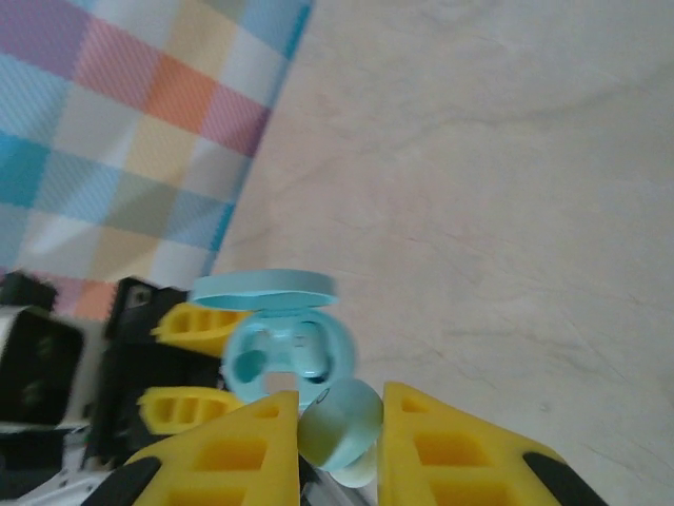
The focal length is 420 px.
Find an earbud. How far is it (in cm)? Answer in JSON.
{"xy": [308, 350], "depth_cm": 15.9}
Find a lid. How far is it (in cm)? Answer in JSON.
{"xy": [270, 289], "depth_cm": 14.5}
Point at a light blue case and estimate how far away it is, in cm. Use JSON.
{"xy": [268, 343], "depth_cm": 17.8}
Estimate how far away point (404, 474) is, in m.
0.058
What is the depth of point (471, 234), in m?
0.357
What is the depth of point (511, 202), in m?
0.336
